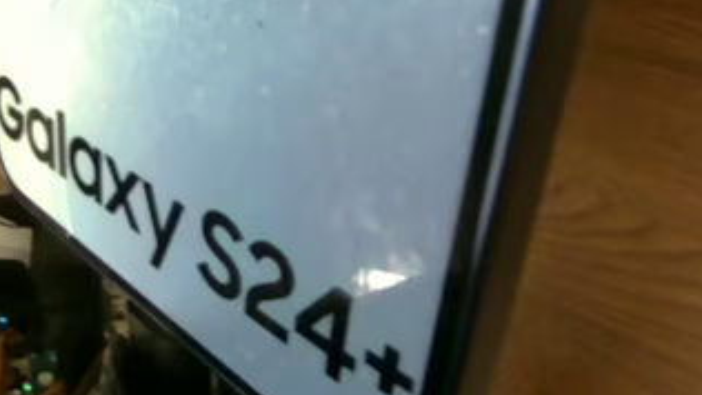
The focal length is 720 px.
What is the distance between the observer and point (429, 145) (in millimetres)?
51

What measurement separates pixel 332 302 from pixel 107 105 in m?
0.033

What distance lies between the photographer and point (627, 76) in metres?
0.449

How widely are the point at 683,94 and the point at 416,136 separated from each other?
414 mm

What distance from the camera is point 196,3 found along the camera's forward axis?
2.40 inches

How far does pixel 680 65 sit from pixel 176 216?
408mm

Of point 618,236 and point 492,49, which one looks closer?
point 492,49

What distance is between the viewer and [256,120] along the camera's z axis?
0.060 m

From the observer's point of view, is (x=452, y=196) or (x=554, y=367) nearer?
(x=452, y=196)

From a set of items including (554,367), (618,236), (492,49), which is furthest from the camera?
(554,367)

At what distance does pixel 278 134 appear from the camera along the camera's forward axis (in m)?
0.058

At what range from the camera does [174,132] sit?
0.219 ft

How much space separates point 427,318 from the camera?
55mm

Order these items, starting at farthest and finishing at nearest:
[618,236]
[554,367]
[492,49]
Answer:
[554,367] → [618,236] → [492,49]

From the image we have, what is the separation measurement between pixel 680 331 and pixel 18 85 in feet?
1.370

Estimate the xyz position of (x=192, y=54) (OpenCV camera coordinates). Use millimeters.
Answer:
(-14, -13, 63)

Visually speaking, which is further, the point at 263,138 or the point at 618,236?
the point at 618,236

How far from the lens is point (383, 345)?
5.7cm

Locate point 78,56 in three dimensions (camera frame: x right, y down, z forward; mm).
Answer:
(-30, -15, 75)

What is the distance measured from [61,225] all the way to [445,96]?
0.190 ft

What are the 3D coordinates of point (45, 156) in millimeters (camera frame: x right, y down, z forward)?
(-38, -5, 85)

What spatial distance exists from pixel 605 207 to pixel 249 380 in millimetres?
426

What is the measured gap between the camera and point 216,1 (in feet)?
0.194
